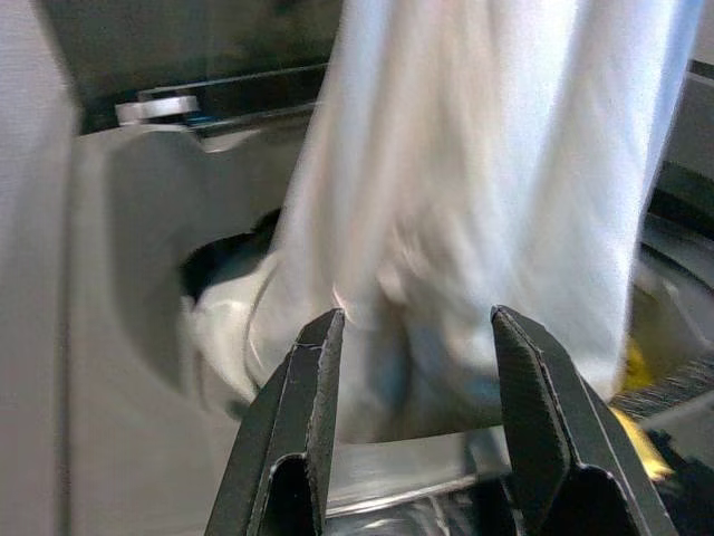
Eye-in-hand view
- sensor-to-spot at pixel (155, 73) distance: 298 millimeters.
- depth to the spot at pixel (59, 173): 231 millimeters.
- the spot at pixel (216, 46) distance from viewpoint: 308 millimeters.
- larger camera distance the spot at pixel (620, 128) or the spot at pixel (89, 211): The spot at pixel (89, 211).
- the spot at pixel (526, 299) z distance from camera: 123 millimeters.
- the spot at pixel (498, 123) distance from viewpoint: 110 millimeters.
